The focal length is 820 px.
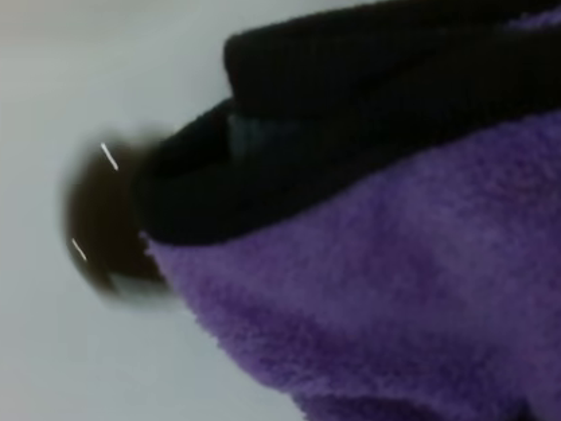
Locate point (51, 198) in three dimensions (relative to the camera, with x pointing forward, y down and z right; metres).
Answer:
(0.142, -0.002, -0.040)

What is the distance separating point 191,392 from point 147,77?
0.054 metres

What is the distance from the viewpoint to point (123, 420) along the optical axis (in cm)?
14.0

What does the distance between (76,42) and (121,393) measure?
0.200ft

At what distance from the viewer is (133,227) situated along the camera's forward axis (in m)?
0.138

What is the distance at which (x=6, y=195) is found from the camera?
14.3 centimetres

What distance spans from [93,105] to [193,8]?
0.023 metres

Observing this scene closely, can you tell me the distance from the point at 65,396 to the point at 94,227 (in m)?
0.030

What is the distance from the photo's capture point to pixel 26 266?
0.143m

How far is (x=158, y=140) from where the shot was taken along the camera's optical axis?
0.452 ft

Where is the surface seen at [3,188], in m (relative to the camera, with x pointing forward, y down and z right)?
(0.143, -0.004, -0.049)

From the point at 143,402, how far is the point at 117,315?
0.016m

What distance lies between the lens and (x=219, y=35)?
0.136m

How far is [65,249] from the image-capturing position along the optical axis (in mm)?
142

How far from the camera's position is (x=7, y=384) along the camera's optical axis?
144mm

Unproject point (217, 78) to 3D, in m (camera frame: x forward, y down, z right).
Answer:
(0.136, -0.022, -0.010)

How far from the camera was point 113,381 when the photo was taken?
5.53 inches
